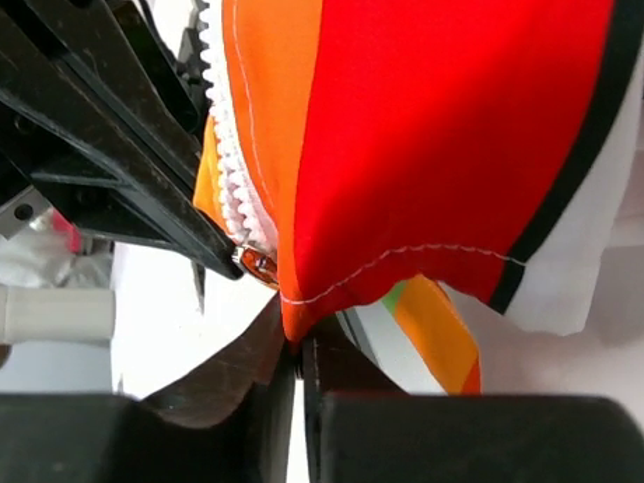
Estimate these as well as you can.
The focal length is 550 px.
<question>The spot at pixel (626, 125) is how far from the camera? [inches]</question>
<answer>2.7 inches.</answer>
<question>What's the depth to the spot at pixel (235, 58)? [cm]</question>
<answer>9.3 centimeters.</answer>
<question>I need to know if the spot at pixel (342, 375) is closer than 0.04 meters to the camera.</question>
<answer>No.</answer>
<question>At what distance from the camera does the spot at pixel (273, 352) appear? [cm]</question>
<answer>9.8 centimeters.</answer>
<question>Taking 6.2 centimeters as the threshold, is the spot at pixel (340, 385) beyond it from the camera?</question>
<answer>Yes.</answer>
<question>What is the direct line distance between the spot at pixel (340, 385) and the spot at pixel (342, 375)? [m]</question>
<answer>0.004 meters.</answer>
